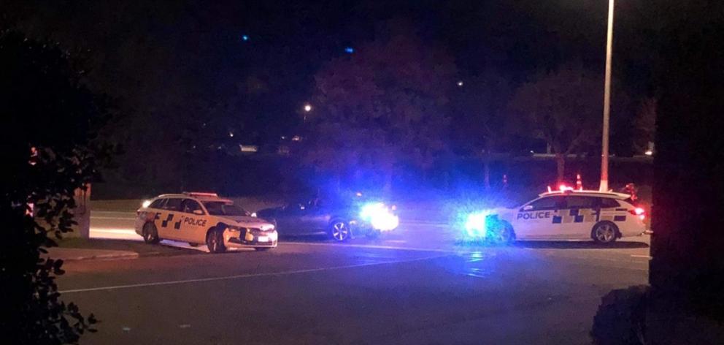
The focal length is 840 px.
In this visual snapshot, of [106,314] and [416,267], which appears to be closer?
[106,314]

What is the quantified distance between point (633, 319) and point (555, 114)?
42.4m

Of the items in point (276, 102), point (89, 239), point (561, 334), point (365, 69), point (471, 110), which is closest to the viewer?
point (561, 334)

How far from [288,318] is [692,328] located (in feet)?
24.9

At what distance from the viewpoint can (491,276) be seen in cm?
1628

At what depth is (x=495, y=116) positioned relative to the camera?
4997 cm

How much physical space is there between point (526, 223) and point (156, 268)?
36.2 feet

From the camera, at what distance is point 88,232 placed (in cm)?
2302

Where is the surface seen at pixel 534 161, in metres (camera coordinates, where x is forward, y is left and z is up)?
(56.94, -11.63, 0.71)

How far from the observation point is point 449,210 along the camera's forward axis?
134ft

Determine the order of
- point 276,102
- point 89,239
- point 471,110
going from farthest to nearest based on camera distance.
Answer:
1. point 276,102
2. point 471,110
3. point 89,239

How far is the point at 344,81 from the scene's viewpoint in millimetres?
41938

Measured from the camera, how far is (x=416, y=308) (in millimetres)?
12430

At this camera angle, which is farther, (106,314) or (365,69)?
(365,69)

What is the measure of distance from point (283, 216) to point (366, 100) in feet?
52.0

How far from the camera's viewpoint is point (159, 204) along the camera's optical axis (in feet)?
75.7

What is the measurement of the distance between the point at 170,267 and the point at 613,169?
3872 cm

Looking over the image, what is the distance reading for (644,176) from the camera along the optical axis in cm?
4706

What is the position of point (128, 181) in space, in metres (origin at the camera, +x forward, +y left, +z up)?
(51.84, 14.36, -0.56)

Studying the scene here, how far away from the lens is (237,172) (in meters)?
59.8

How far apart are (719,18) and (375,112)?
123ft

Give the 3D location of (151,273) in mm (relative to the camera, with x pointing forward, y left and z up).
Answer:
(16422, 4093, -1951)

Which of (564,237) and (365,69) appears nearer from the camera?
(564,237)
